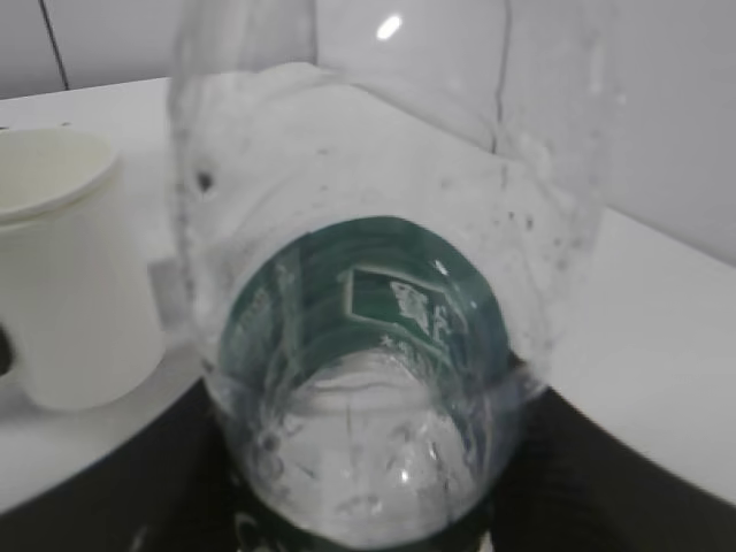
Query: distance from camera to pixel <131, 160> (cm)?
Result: The depth is 53.5 cm.
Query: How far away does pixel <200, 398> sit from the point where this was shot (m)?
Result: Depth: 0.092 m.
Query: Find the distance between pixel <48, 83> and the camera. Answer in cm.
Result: Close to 84.3 cm.
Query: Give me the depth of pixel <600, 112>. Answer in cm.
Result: The depth is 41.7 cm.
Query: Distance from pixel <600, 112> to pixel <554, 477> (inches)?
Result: About 15.6 in apart.
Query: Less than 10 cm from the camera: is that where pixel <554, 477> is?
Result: Yes.
